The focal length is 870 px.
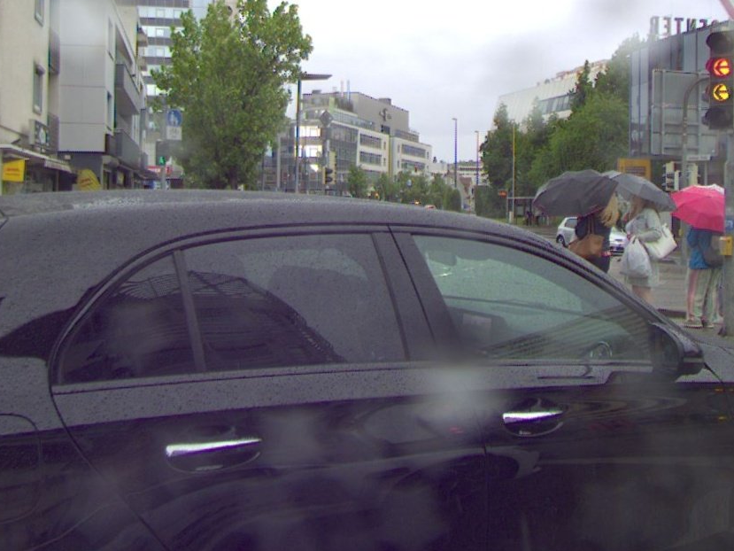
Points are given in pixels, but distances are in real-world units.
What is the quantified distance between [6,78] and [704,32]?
18402mm

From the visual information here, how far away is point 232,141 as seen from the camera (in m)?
30.7

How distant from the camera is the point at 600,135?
6818cm

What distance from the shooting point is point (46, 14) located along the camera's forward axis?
99.5 ft

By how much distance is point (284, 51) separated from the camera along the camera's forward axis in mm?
30106

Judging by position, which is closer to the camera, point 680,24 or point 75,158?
point 680,24

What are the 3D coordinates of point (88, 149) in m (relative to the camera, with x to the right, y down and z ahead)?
(-10.35, -4.47, 31.35)

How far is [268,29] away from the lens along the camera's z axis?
31.5 m

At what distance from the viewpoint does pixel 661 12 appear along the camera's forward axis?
10.3 meters

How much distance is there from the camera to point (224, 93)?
2973cm

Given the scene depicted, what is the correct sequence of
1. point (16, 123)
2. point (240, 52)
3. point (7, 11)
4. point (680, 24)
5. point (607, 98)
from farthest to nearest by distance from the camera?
point (607, 98) → point (240, 52) → point (16, 123) → point (7, 11) → point (680, 24)

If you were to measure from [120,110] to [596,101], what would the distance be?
38.9 metres

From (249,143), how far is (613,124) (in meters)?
45.6

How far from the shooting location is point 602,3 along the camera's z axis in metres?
10.3

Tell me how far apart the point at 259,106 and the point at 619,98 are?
4790 cm

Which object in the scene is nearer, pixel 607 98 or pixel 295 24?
pixel 295 24

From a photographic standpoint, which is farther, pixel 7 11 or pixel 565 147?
pixel 565 147

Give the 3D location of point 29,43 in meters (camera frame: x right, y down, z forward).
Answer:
(-10.33, -6.79, 25.47)

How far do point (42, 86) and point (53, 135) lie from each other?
177 cm

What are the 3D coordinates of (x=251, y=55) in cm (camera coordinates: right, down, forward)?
(-408, -741, 2981)

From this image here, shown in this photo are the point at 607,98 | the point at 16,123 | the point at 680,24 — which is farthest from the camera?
the point at 607,98

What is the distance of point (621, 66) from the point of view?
244ft

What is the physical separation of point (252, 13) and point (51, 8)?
741 cm
